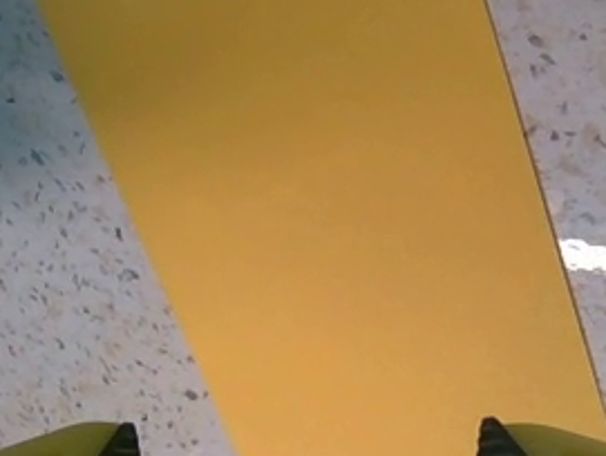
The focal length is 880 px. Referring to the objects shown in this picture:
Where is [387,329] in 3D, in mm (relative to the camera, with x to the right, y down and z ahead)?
(18, 22, 194)

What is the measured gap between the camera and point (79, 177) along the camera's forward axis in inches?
8.71

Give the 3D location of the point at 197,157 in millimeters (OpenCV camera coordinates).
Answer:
(-24, -16, 198)

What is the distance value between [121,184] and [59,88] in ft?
0.091

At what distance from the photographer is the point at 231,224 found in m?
0.202

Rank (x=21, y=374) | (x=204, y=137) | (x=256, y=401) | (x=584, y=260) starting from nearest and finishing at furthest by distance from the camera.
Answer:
(x=584, y=260) < (x=204, y=137) < (x=256, y=401) < (x=21, y=374)

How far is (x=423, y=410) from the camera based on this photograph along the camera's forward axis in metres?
0.199

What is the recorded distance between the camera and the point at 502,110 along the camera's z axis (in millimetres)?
157

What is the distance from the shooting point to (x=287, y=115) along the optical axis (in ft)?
0.591

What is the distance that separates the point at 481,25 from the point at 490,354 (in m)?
0.069

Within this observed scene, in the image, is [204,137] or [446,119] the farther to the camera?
[204,137]

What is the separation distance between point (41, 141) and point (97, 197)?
2.1cm

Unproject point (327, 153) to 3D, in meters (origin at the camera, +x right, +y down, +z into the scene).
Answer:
(0.005, -0.016, 0.180)

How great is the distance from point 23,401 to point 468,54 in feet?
0.633

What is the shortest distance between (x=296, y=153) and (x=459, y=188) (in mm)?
36

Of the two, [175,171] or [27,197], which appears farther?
[27,197]

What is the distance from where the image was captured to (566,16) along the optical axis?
0.143m

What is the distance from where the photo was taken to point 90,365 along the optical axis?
0.255 m

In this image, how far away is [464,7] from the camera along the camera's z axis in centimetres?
15.1

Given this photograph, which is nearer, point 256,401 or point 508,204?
point 508,204

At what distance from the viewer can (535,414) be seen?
0.606ft

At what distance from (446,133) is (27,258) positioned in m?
0.136

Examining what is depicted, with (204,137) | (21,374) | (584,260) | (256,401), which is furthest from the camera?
(21,374)
